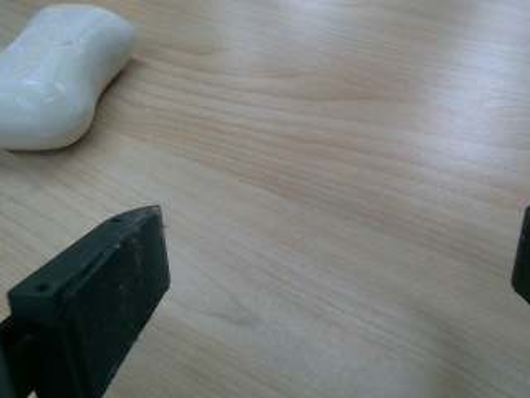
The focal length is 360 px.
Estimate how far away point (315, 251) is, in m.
0.128
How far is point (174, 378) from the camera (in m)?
0.101
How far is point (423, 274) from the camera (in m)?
0.122
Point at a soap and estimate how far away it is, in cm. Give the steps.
Pixel: (42, 75)
Opposite edges: (2, 51), (94, 107)
Size in pixels = sqrt((94 - 2)^2 + (107 - 51)^2) = 108 px
Physical size ≈ 4.3 cm
Depth = focal length * physical size / size in pixels = 360 * 4.3 / 108 = 14.3 cm
